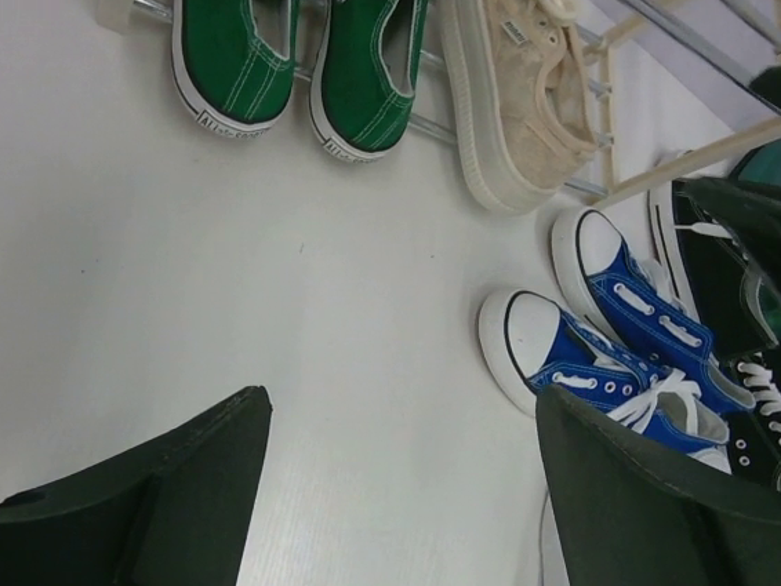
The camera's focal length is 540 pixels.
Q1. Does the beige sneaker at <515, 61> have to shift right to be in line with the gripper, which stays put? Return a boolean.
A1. False

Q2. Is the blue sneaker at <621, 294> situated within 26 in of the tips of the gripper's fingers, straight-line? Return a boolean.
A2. True

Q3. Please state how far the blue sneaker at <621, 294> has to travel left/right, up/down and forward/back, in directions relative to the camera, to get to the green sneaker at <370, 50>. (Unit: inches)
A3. Left 8.5 in, up 5.4 in, back 6.1 in

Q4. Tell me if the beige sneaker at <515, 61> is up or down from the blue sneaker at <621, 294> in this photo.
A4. Up

